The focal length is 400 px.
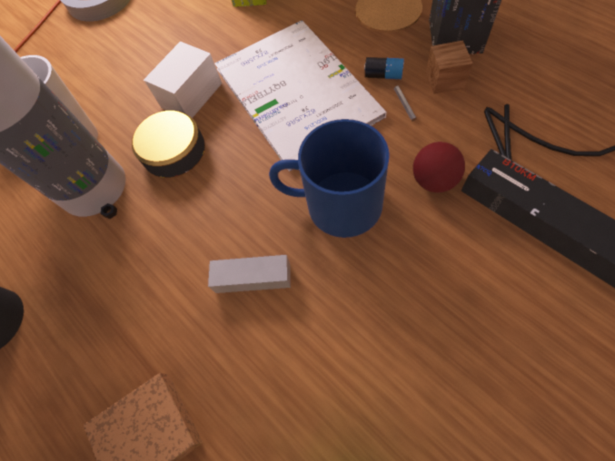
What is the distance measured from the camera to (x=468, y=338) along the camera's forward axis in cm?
39.3

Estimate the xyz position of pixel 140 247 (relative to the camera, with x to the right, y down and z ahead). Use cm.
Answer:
(-19.9, 2.0, 47.8)

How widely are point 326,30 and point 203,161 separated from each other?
0.278 metres

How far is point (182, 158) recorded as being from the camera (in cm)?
49.1

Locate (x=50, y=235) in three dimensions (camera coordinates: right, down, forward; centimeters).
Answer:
(-31.7, 0.6, 49.9)

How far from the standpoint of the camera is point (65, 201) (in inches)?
18.54

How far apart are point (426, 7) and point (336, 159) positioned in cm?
32.3

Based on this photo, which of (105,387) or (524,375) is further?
(105,387)

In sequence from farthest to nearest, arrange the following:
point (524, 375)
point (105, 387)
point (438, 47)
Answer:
point (438, 47)
point (105, 387)
point (524, 375)

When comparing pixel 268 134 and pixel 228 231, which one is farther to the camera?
pixel 268 134

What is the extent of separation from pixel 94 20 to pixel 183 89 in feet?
0.948

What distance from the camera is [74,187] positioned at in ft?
1.496

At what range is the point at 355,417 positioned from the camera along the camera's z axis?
37.4 cm

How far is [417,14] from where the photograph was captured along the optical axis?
1.941 ft

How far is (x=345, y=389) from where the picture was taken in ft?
1.265

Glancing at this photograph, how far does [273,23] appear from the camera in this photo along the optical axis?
0.622m

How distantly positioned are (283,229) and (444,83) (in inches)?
11.13
